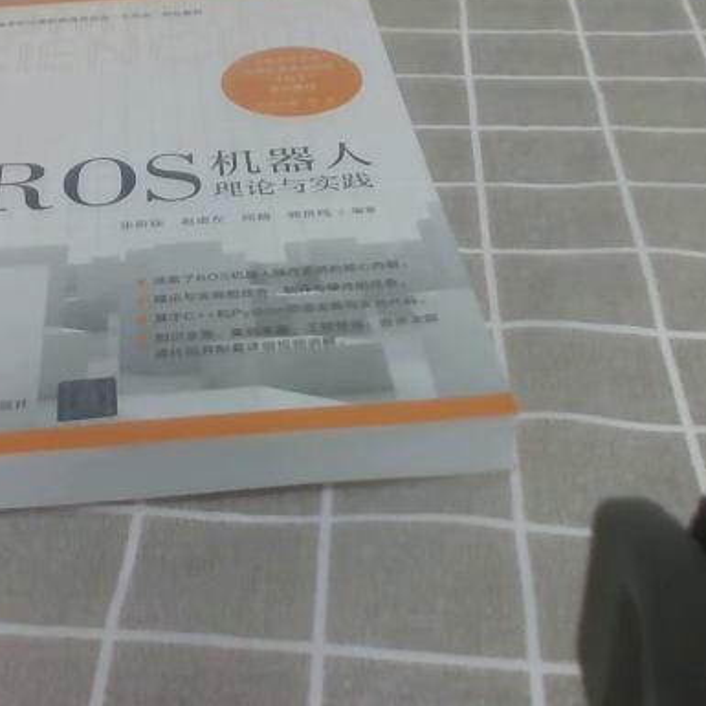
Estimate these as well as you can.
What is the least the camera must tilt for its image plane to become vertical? 42 degrees
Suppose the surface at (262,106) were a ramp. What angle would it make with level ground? 0 degrees
